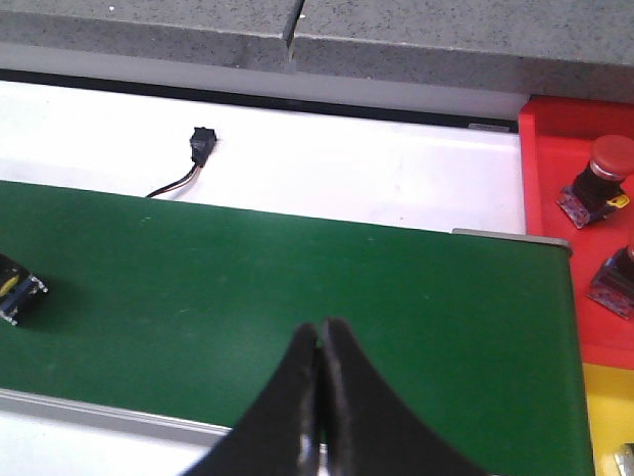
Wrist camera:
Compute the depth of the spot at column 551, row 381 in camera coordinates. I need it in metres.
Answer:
Its depth is about 0.292 m.
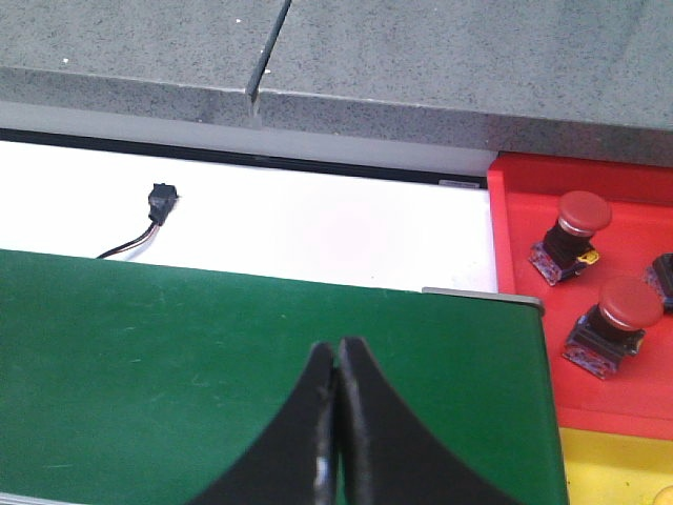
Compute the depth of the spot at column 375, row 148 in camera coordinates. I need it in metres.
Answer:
Its depth is about 0.487 m.
